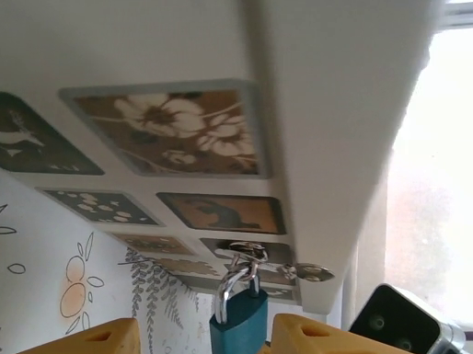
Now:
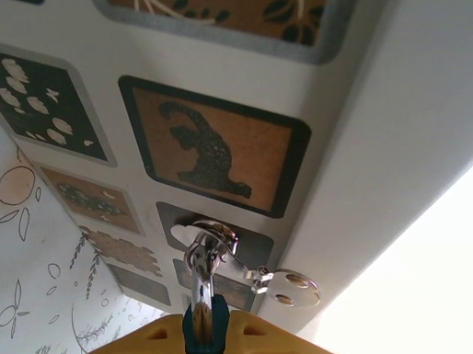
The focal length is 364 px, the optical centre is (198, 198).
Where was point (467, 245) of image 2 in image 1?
out of view
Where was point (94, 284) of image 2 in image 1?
[154, 340]
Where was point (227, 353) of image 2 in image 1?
on the gripper
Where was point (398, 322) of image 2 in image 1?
[463, 275]
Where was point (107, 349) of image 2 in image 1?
on the gripper
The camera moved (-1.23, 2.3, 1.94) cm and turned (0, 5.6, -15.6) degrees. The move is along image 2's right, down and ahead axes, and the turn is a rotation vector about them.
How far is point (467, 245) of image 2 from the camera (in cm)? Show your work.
Match in image 1: out of view, so can't triangulate
Depth ≈ 62.6 cm
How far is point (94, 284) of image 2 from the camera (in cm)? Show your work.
Match in image 1: (154, 340)
Lens distortion: small
Corrected for the turn = (154, 340) rotated by (0, -5.6, 15.6) degrees = (80, 321)
Disparity in y = 321 − 284 = 37 px
Pixels from centre = 321 − 198 = 123 px
Depth = (focal length × move down − pixels from centre × move ahead) ÷ disparity = (364 × 2.3 − 123 × 1.94) ÷ 37 = (837.2 − 238.62) ÷ 37 = 598.58 ÷ 37 = 16.2 cm
